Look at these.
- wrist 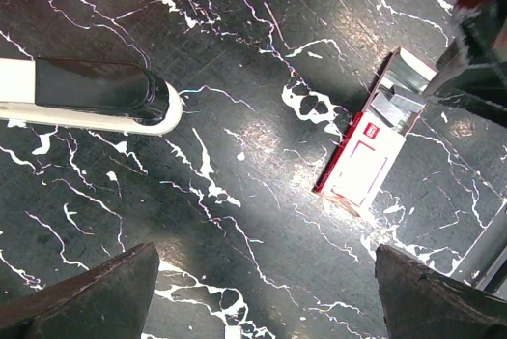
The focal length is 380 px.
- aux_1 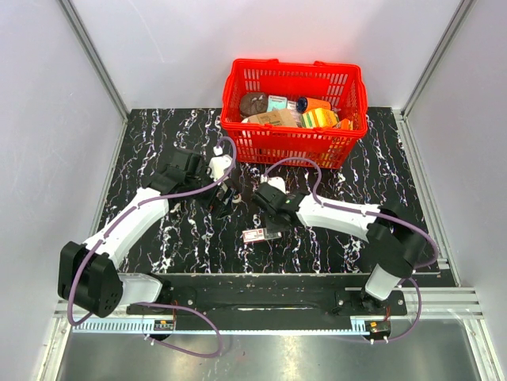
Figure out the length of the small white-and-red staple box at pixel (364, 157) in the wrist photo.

4.7 in.

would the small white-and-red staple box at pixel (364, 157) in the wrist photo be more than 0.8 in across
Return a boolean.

True

